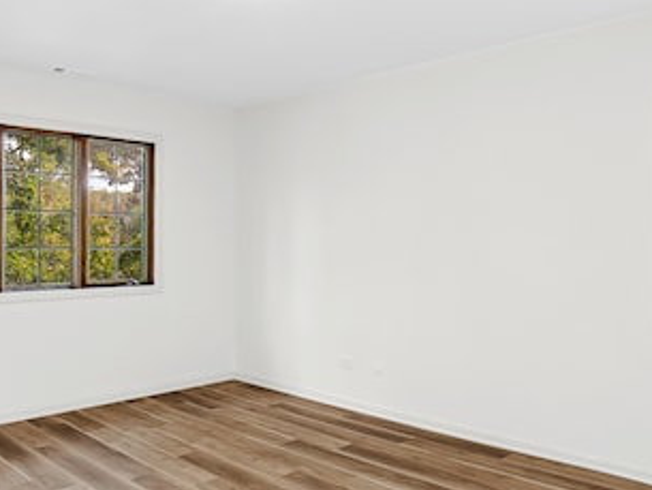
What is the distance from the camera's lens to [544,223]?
13.5 ft

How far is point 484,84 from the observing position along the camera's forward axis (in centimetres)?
440

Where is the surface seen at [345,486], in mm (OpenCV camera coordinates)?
(101, 1327, 3640)

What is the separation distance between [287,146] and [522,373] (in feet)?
9.19

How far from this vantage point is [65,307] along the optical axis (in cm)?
508

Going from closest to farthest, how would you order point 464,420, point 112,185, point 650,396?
point 650,396 < point 464,420 < point 112,185

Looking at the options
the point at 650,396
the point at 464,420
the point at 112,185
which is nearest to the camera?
the point at 650,396

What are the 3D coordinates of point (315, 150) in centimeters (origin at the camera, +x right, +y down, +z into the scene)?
(-10, -79, 557)

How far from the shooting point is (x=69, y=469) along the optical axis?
3834 mm

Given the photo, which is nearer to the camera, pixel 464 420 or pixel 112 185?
pixel 464 420

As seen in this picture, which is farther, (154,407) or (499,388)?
(154,407)

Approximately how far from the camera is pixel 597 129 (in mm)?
3893

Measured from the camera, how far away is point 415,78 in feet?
15.8

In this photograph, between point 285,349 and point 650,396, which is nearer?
point 650,396

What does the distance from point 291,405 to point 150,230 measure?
1.94 m

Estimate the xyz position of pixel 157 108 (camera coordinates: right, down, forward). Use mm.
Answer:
(-1461, -1179, 5639)

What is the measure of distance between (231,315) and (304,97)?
2.17 m

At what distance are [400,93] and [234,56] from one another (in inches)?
49.5

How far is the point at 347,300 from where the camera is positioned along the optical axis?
5311mm

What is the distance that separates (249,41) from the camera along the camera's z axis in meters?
4.19

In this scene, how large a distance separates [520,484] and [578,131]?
80.9 inches

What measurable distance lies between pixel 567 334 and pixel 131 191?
3661 millimetres

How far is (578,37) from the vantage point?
3964mm
